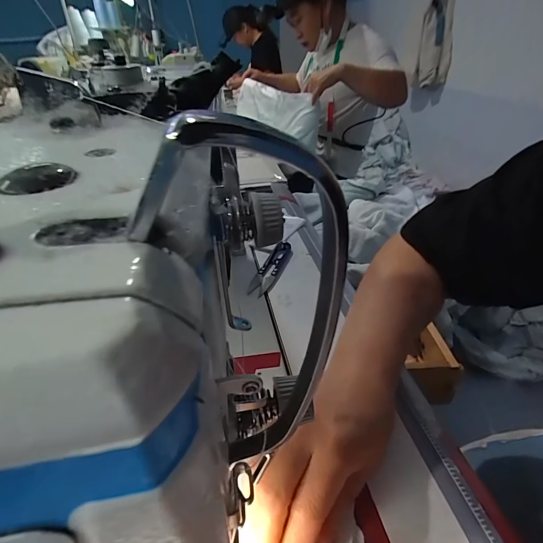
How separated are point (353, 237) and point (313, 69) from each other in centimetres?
80.9

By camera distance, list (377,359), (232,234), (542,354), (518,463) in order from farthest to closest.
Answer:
1. (542,354)
2. (518,463)
3. (377,359)
4. (232,234)

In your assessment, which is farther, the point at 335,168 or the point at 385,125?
the point at 385,125

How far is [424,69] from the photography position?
6.940ft

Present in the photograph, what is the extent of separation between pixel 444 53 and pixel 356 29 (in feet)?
4.50

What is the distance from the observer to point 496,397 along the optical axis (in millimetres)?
1098

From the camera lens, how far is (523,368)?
1178mm

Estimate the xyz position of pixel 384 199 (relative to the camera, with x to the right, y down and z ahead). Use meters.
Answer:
(0.323, -0.206, 0.972)

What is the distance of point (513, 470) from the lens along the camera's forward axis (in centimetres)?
37.4

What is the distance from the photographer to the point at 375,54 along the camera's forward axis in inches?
45.94

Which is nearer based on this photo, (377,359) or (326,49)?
(377,359)

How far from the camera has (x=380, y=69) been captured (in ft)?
3.35

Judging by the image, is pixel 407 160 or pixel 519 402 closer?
pixel 519 402

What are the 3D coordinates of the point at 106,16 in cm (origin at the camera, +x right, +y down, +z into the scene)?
(-64.7, -100.2, 133.8)

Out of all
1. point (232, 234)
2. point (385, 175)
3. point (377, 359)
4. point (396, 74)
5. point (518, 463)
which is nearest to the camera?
point (232, 234)

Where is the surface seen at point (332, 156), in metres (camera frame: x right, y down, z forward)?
(0.228, -0.431, 1.273)

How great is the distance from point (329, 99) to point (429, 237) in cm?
102.5

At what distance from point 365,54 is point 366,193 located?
21.13 inches

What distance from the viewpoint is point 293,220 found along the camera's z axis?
0.55 m

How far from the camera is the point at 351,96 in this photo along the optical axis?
1.18 meters

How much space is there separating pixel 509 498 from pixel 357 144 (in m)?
1.22

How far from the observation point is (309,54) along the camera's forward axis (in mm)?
1315

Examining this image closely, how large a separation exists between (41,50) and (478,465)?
2.49 metres
